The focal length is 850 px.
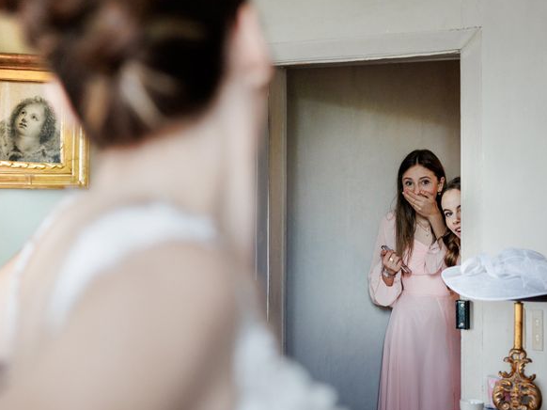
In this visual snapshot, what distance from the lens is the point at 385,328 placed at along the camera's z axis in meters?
4.73

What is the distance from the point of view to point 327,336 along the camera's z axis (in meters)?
4.68

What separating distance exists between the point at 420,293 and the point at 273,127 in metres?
1.43

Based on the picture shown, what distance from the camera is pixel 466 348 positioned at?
9.50 feet

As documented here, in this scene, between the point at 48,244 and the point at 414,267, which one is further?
the point at 414,267

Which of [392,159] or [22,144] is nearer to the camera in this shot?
[22,144]

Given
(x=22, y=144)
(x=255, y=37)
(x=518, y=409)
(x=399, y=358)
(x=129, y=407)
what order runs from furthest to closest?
1. (x=399, y=358)
2. (x=22, y=144)
3. (x=518, y=409)
4. (x=255, y=37)
5. (x=129, y=407)

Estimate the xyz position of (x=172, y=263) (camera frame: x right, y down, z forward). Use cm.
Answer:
(-4, 2, 32)

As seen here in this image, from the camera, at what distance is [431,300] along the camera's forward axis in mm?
4439

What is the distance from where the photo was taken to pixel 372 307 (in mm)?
4738

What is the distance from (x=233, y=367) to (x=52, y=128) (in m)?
2.93

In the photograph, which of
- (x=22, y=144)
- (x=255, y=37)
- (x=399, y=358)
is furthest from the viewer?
(x=399, y=358)

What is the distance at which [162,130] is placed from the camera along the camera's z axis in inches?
14.1

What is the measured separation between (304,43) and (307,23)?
77mm

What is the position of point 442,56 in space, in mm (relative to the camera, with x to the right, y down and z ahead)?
(597, -524, 3005)

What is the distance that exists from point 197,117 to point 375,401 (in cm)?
454

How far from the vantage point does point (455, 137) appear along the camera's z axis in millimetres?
4719

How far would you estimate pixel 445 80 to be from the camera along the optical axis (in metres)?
4.79

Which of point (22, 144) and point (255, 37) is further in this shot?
point (22, 144)

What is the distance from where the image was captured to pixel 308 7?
312 centimetres

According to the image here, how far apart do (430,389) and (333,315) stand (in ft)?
2.32

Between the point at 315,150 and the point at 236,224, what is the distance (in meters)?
4.30

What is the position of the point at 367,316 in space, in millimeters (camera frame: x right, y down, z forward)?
(520, 620, 4730)
